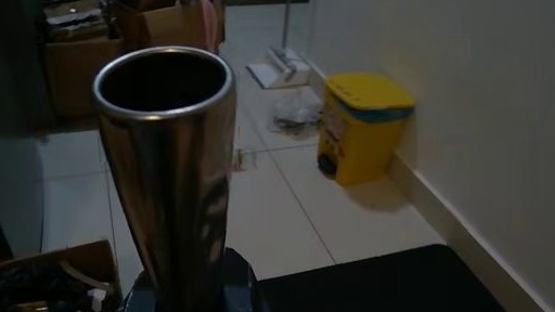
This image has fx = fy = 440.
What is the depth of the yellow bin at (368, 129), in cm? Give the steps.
Real span ≈ 22.4 cm
Edges: (323, 125), (399, 133)
Span in the image = sqrt((399 - 323)^2 + (133 - 125)^2) = 76 px
Depth = focal length * real span / span in the image = 440 * 22.4 / 76 = 129.7 cm
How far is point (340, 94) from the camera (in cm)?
122.3
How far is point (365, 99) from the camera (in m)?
1.210
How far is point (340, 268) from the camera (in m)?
1.115
